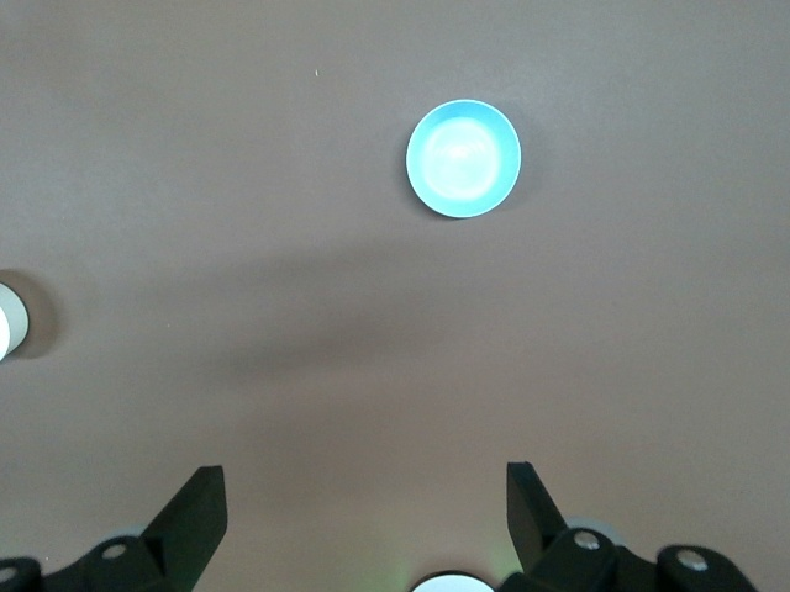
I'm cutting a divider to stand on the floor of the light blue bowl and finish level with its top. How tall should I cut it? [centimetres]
1.6
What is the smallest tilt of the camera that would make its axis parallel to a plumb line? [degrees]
15
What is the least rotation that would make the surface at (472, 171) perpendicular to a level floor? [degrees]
88
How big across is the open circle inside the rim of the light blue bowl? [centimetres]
11.5
